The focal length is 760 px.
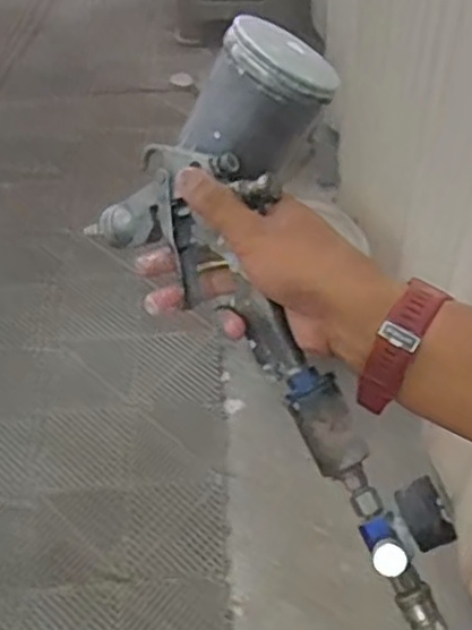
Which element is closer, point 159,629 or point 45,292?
point 159,629

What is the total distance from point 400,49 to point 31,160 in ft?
3.815

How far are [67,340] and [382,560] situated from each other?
1.516 metres

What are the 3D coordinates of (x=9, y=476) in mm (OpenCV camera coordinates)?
(-483, 346, 1651)

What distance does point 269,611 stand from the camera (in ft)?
4.778

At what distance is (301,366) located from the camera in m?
0.466

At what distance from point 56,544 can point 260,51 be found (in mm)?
1318

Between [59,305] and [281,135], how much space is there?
1.512 metres

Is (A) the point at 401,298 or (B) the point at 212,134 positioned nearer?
(A) the point at 401,298

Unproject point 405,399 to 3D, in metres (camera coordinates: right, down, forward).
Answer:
(0.098, 0.048, 0.428)

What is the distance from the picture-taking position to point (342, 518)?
1554mm

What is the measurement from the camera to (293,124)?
1.565ft

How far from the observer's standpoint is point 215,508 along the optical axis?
5.211ft

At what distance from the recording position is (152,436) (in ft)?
5.582

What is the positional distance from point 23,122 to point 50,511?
1.151 m

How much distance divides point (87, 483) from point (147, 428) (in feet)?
0.584

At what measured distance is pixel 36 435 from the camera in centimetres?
171.5

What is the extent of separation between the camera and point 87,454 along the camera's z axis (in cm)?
168.2

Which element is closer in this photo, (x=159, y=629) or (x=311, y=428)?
(x=311, y=428)

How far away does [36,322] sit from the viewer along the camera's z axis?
6.229ft

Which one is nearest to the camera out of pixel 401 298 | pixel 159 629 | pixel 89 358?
pixel 401 298

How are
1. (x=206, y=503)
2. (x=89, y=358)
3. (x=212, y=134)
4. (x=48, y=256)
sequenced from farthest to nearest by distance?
(x=48, y=256)
(x=89, y=358)
(x=206, y=503)
(x=212, y=134)

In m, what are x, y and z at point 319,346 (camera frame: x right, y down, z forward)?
(0.050, 0.019, 0.449)
